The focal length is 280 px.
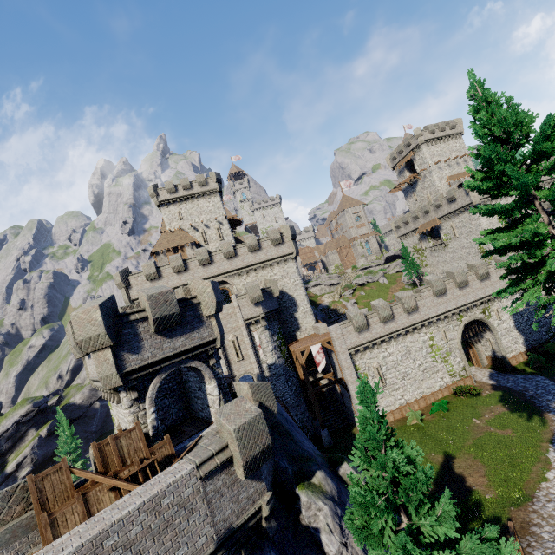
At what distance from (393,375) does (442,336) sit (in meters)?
7.31

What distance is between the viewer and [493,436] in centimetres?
2159

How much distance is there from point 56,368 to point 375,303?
80.1 metres

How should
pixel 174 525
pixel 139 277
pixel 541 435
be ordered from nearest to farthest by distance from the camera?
pixel 174 525
pixel 541 435
pixel 139 277

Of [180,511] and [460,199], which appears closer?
[180,511]

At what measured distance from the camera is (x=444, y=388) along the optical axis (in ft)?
96.5

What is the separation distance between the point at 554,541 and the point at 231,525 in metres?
15.2

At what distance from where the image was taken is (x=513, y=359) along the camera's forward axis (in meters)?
31.2

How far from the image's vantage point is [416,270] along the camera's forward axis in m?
59.3

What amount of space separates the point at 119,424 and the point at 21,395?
90.1m

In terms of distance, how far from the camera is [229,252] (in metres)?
33.0

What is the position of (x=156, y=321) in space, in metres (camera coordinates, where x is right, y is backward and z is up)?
(-5.69, -13.05, -2.06)

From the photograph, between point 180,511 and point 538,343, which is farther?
point 538,343

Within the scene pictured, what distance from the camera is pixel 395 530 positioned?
831cm

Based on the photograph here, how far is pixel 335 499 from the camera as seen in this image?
12.4 meters

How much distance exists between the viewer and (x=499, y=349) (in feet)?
104

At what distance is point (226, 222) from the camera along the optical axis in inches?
1838

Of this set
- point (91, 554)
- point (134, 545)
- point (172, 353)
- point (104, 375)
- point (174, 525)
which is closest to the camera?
point (91, 554)

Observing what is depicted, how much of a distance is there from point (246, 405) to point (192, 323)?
18.6 feet

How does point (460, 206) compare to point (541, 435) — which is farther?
point (460, 206)

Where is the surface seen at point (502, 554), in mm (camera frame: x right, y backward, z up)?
(6434, -7934, -7921)

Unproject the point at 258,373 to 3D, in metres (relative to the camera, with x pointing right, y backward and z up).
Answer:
(-1.88, -28.05, -9.68)

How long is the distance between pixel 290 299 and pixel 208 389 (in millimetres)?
20377
